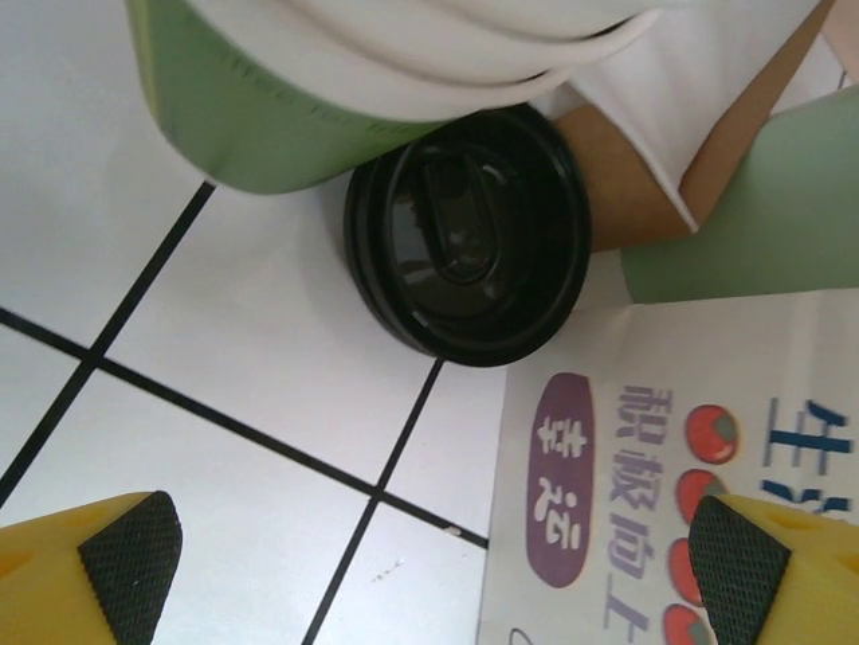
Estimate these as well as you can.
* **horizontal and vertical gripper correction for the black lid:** right by 1 cm; up by 2 cm
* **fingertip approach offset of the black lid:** 12 cm
